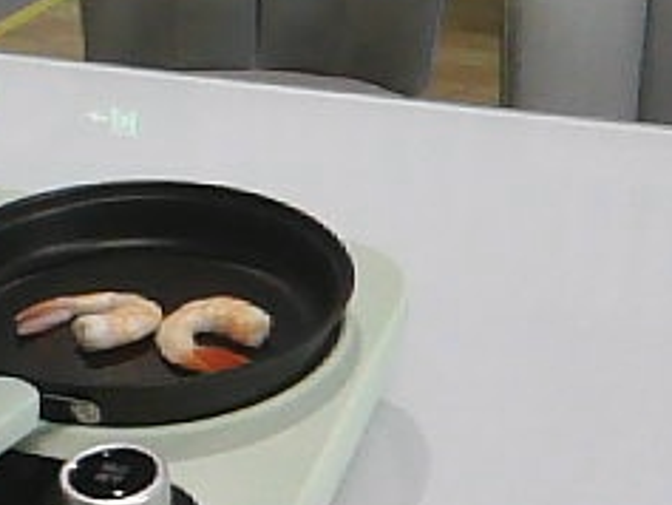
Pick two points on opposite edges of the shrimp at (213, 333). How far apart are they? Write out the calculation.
True span ~ 4.0 cm
Edge pixels: (157, 333), (267, 333)
Span in pixels = 267 - 157 = 110 px
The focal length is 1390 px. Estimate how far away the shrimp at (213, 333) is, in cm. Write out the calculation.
Depth = focal length * true span / span in pixels = 1390 * 4.0 / 110 = 50.5 cm
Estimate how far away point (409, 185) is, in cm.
79.0
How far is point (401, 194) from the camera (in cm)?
77.8
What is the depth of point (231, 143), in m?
0.844
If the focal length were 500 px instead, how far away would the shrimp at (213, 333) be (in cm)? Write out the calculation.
Depth = focal length * true span / span in pixels = 500 * 4.0 / 110 = 18.2 cm
